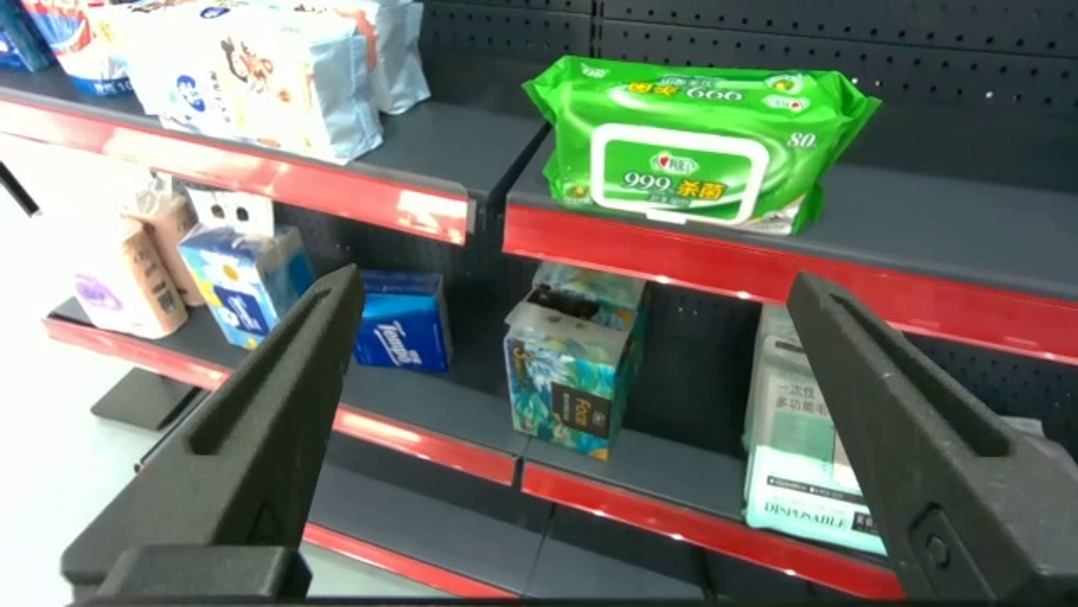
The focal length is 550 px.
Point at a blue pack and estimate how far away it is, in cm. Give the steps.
Pixel: (401, 339)
Endpoints: (401, 367), (409, 274)
Apparent size = √((409 − 401)² + (367 − 274)²) = 93 px
Physical size ≈ 15.4 cm
Distance from the camera = focal length × physical size ÷ apparent size = 550 × 15.4 ÷ 93 = 91.1 cm
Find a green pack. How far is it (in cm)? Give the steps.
Pixel: (698, 144)
Endpoints: (693, 220), (703, 68)
Apparent size = √((703 − 693)² + (220 − 68)²) = 152 px
Physical size ≈ 10.7 cm
Distance from the camera = focal length × physical size ÷ apparent size = 550 × 10.7 ÷ 152 = 38.7 cm
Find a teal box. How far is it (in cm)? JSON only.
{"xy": [575, 356], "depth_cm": 64.4}
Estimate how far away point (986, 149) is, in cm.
50.5
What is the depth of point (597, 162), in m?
0.411
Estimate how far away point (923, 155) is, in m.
0.502
